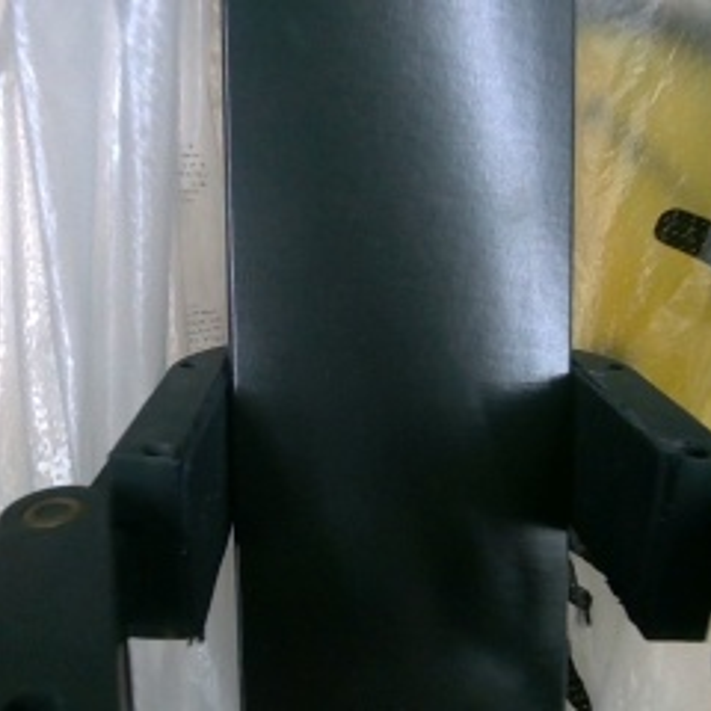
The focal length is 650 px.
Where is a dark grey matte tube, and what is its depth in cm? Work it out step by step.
Location: (398, 297)
Endpoints: (235, 355), (567, 355)
Span in the image = 567 − 235 = 332 px
Real span ≈ 4.7 cm
Distance = focal length × real span ÷ span in the image = 650 × 4.7 ÷ 332 = 9.2 cm
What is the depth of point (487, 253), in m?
0.090
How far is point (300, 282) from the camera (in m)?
0.090
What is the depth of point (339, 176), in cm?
8.9
